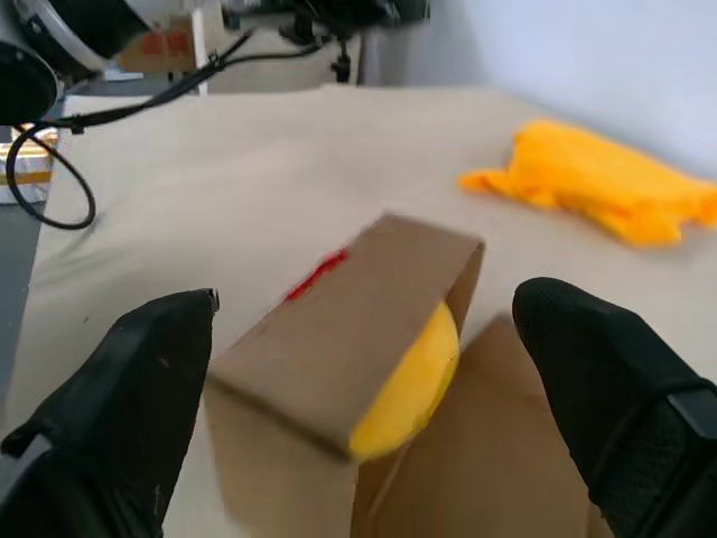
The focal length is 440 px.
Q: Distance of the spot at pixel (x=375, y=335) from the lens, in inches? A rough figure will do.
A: Approx. 6 in
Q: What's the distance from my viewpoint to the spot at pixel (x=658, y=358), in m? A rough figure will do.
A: Approx. 0.06 m
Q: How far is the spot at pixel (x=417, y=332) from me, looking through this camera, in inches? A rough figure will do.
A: Approx. 6 in
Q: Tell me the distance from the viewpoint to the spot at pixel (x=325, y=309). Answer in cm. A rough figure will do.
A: Approx. 17 cm
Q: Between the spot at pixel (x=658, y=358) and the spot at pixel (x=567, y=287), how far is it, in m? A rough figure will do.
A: Approx. 0.03 m
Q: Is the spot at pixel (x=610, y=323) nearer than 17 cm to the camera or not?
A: Yes
